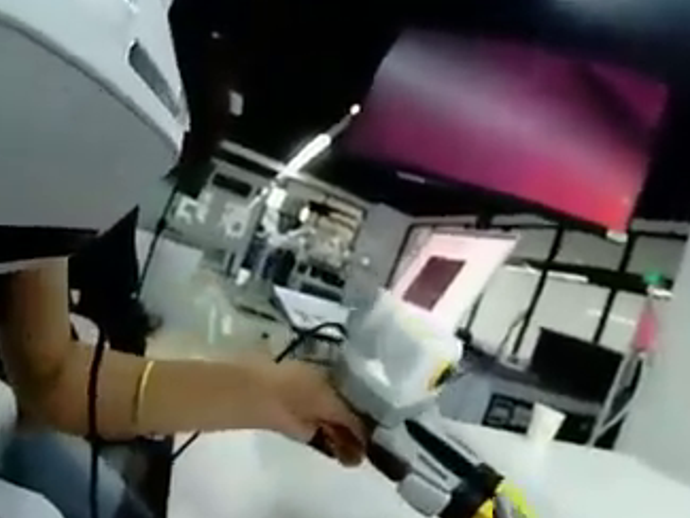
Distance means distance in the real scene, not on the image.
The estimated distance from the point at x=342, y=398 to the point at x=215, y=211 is 541 cm.
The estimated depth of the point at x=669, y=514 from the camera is 53 cm.
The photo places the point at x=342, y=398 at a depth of 30 cm.
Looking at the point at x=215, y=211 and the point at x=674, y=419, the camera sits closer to the point at x=674, y=419.
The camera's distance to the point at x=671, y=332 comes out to 232 cm.
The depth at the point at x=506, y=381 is 228 cm.
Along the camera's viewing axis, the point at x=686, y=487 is 76 cm out.
